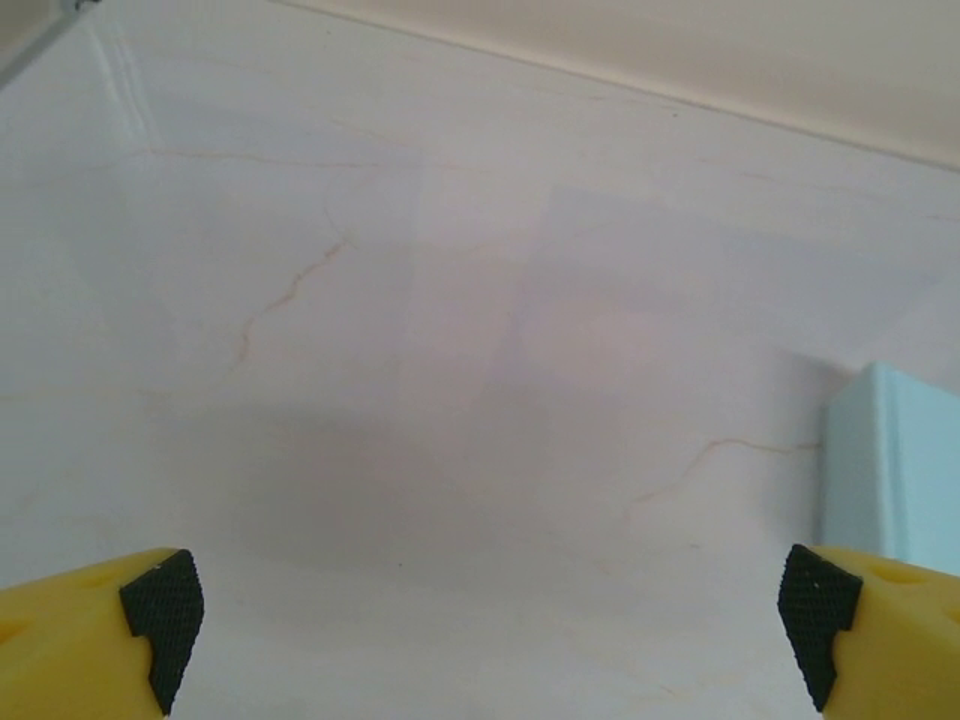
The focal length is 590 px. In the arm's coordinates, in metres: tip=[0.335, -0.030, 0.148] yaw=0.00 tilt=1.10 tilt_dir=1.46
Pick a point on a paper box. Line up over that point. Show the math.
Paper box: pixel (896, 470)
Going straight down, the gripper lands at: (408, 691)
Error right in the picture ~ 0.191 m
Error up in the picture ~ 0.079 m
Picture right, in the arm's axes = (cos(yaw), sin(yaw)) = (cos(0.00), sin(0.00)) = (1.000, 0.000)
Picture up, in the arm's axes = (-sin(yaw), cos(yaw)) = (0.000, 1.000)
Move = error right * picture right + error up * picture up = 0.191 * (1.000, 0.000) + 0.079 * (0.000, 1.000) = (0.191, 0.079) m
Goal = tip + move = (0.335, -0.030) + (0.191, 0.079) = (0.526, 0.049) m
Length of the move = sqrt(0.191**2 + 0.079**2) = 0.207 m
Lined up before moving (within 0.02 m)? 0.207 >= 0.02, so no
